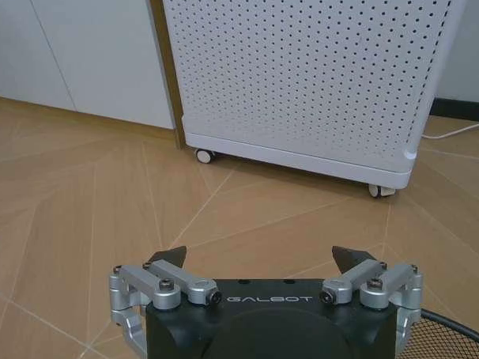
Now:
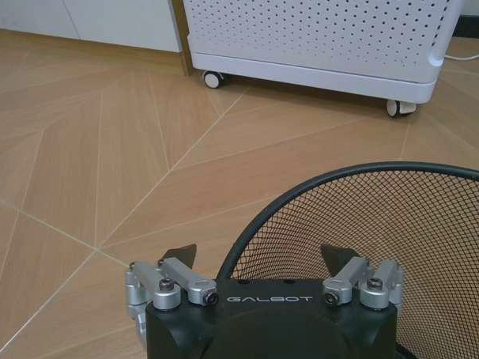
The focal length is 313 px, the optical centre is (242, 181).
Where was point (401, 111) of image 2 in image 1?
[382, 193]
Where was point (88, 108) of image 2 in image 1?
[82, 182]
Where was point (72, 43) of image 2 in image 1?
[67, 111]
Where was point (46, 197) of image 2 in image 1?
[37, 283]
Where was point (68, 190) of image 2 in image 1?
[60, 275]
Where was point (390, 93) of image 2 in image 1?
[371, 179]
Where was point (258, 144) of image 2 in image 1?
[250, 224]
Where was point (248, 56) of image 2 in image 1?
[239, 139]
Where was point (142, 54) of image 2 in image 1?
[136, 125]
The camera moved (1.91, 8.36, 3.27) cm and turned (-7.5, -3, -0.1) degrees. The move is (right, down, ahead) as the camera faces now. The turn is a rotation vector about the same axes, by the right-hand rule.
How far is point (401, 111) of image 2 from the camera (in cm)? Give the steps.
Match in image 1: (382, 193)
Lens distortion: small
With the camera's turn undone = (382, 193) rotated by (7.5, 3, 0.1) degrees = (403, 152)
Parallax in y = 152 − 111 = 41 px
Pixels from centre = 152 − 181 = -29 px
Depth = (focal length × move down − pixels from centre × move ahead) / parallax = (313 × 8.36 − (-29) × 3.27) / 41 = (2616.68 − (-94.83)) / 41 = 2711.51 / 41 = 66.1 cm
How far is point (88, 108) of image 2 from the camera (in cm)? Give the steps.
Match in image 1: (82, 182)
Lens distortion: small
With the camera's turn undone = (82, 182) rotated by (7.5, 3, 0.1) degrees = (101, 141)
Parallax in y = 141 − 108 = 33 px
Pixels from centre = 141 − 181 = -40 px
Depth = (focal length × move down − pixels from centre × move ahead) / parallax = (313 × 8.36 − (-40) × 3.27) / 33 = (2616.68 − (-130.8)) / 33 = 2747.48 / 33 = 83.3 cm
